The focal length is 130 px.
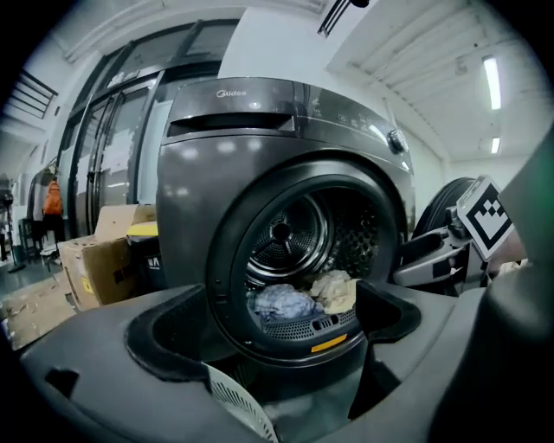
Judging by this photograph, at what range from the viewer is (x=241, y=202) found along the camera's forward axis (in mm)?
170

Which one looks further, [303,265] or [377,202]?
[303,265]

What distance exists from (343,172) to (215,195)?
0.670ft

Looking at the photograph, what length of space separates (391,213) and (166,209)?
42.6cm

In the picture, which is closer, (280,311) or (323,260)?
(280,311)

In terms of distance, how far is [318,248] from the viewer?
28.31 inches

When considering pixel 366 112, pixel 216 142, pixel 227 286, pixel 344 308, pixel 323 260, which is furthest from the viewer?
pixel 323 260

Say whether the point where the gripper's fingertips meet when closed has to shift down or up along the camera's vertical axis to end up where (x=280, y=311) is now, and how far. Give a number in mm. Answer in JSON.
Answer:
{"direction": "down", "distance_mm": 194}

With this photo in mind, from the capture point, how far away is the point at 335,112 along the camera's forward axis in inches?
7.11

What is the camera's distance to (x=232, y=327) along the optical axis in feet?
0.599

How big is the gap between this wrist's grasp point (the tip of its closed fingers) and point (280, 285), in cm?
30.9

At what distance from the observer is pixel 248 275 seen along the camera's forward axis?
24.51 inches

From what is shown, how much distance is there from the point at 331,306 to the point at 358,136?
0.381m

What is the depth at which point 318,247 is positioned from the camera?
2.357 feet

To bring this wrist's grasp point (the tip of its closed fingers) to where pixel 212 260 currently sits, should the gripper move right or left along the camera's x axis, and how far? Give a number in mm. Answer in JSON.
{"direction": "left", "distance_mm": 104}

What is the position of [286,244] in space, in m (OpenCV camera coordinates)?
(0.032, 0.131, 0.693)

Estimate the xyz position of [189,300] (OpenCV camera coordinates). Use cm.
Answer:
(-6.6, 5.8, 7.4)

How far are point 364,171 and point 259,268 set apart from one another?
62.7 cm

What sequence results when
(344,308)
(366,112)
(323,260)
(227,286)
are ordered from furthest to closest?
(323,260) → (344,308) → (366,112) → (227,286)

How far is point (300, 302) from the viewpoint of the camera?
1.060ft

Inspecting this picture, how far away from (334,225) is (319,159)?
554 millimetres

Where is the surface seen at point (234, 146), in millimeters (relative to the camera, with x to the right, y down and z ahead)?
(-61, -96, 152)

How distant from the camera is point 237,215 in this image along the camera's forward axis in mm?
172

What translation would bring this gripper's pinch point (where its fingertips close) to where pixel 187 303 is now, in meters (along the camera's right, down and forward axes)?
(-0.074, 0.005, -0.039)

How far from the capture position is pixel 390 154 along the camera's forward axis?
224mm

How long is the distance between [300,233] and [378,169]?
528mm

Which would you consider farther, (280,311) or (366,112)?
(280,311)
